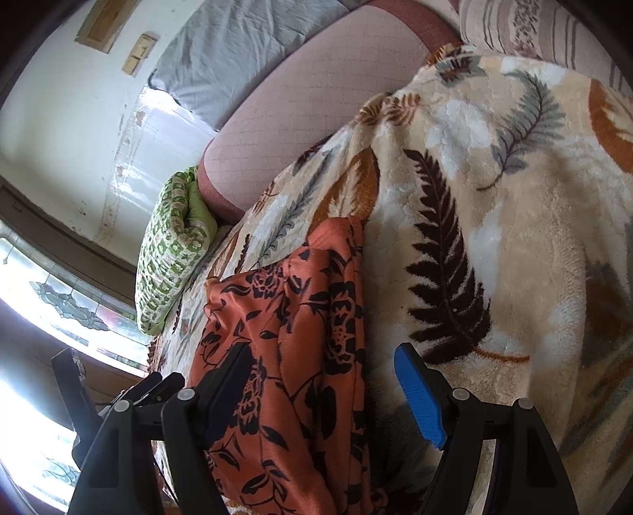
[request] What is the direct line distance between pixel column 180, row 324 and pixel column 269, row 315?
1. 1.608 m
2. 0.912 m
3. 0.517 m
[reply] 3.
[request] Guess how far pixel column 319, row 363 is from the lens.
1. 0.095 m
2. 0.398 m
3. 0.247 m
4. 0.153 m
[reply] 4.
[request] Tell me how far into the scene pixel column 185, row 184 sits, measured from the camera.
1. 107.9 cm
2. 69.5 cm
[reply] 2.
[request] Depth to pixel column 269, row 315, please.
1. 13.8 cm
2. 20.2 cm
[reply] 2.
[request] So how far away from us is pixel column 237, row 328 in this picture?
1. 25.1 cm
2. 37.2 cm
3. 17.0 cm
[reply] 1.
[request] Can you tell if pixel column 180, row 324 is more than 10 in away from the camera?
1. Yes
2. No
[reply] 1.
